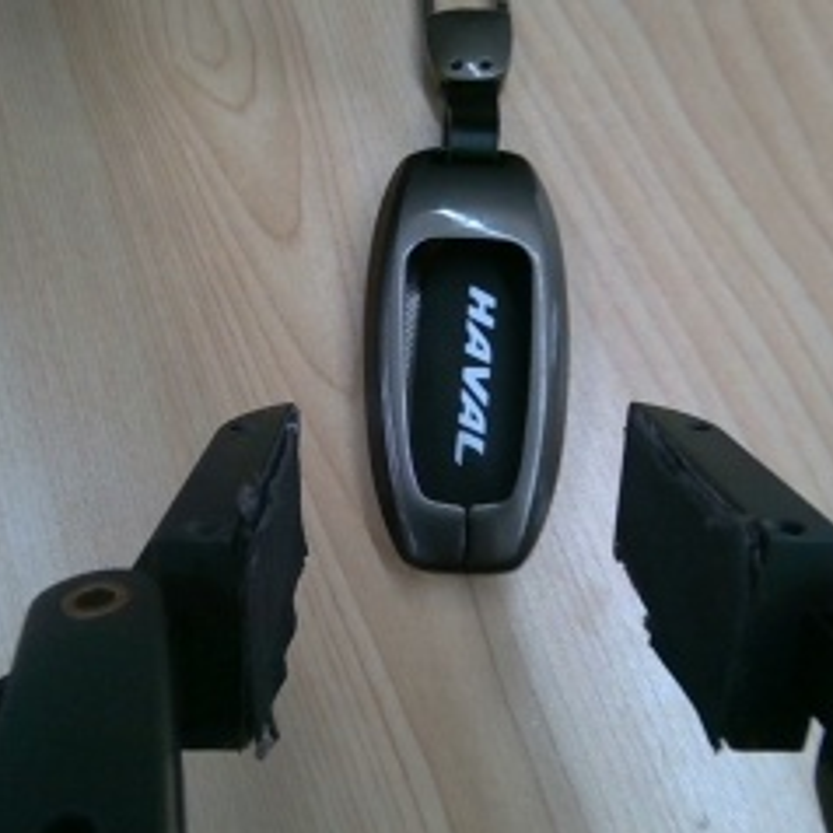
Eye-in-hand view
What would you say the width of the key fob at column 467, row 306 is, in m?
0.039 m.
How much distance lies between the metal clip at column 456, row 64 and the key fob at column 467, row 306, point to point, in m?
0.061 m.
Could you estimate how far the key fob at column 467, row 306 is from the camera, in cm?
15.8 cm.
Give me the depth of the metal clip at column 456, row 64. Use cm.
17.5 cm.
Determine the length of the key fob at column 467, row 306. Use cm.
8.4 cm.
